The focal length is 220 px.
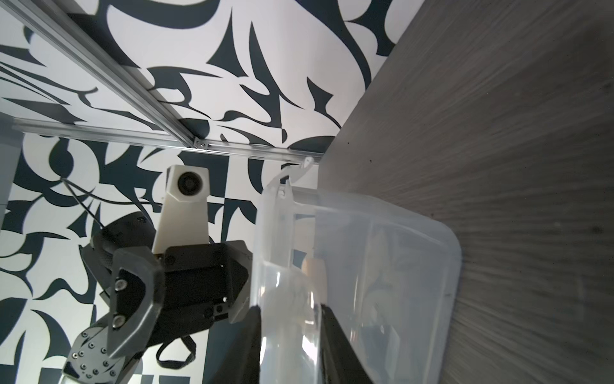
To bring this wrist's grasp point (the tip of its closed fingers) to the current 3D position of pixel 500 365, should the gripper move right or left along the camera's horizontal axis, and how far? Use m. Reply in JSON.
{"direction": "right", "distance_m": 0.085}

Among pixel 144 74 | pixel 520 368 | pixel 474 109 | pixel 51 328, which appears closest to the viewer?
pixel 520 368

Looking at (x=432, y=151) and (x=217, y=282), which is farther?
(x=217, y=282)

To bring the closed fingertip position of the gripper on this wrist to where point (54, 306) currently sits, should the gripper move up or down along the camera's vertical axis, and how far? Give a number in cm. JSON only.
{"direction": "down", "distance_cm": 25.0}

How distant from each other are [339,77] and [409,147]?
8.51 inches

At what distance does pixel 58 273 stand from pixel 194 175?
2.546 ft

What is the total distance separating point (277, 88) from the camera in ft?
1.278

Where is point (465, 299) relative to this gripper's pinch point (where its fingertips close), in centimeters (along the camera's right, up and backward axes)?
(8.6, 0.1, -1.4)

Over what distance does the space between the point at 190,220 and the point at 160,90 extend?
367mm

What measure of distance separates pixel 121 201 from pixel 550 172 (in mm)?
856

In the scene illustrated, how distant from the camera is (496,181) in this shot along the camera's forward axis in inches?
3.90

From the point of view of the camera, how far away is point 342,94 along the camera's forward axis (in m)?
0.383

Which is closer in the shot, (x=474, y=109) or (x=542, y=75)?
(x=542, y=75)

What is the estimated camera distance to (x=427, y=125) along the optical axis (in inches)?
6.07

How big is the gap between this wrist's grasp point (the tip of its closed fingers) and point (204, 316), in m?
0.117

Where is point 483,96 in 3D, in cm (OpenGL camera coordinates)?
(9.6, 4.7, -11.0)

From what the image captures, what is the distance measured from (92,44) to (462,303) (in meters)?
0.501

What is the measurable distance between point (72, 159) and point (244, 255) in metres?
0.818

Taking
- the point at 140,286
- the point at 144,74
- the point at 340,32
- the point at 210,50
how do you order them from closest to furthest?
the point at 140,286 → the point at 340,32 → the point at 210,50 → the point at 144,74

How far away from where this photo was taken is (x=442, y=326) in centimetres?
12.1

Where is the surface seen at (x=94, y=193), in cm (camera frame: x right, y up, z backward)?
(-61.7, 0.1, -65.8)

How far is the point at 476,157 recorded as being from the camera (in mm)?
111

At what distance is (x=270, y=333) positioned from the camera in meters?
0.075

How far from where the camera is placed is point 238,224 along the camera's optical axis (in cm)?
68.4

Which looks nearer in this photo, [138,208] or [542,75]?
[542,75]

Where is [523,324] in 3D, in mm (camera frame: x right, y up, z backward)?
(88, -47, -83)
